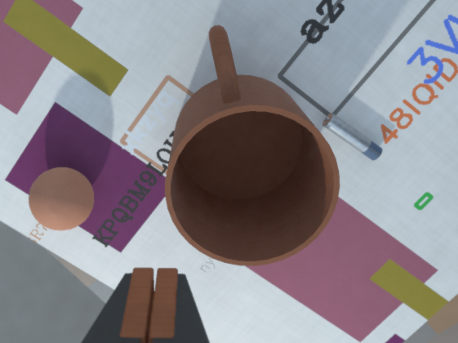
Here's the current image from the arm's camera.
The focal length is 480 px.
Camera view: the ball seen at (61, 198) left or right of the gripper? left
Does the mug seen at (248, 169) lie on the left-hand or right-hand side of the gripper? right
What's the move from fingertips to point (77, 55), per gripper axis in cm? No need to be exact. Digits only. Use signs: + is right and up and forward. -7, 3, 20
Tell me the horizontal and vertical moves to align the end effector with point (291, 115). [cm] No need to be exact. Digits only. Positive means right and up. 6, 1
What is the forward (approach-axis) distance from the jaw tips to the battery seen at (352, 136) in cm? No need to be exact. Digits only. 19
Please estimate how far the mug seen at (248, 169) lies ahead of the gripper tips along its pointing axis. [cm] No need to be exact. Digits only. 19
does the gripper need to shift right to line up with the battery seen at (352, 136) yes
